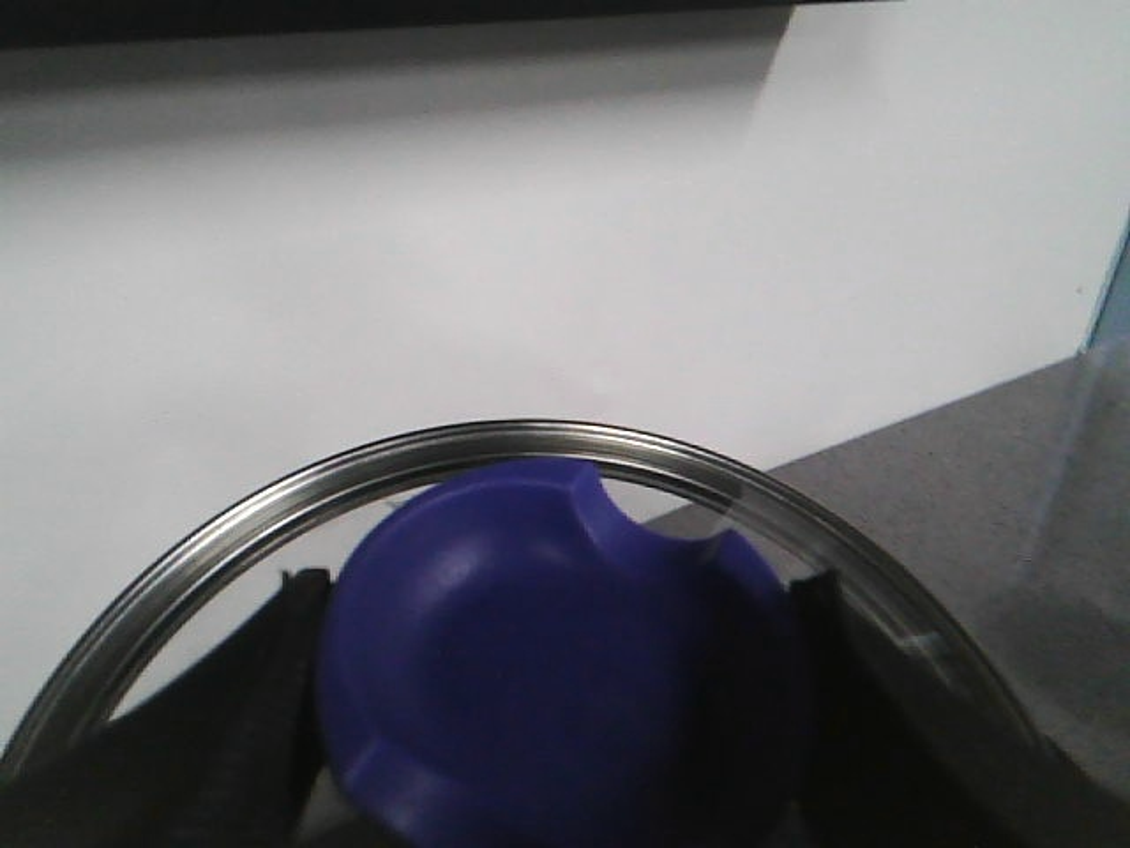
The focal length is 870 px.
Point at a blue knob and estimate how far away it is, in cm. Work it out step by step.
Pixel: (551, 672)
Edges: (320, 653), (802, 653)
Apparent size = 802 - 320 = 482 px
Actual size ≈ 5.7 cm
Distance from the camera = focal length × actual size / apparent size = 870 × 5.7 / 482 = 10.3 cm
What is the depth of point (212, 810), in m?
0.085
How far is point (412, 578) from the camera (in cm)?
11.3
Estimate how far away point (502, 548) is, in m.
0.118
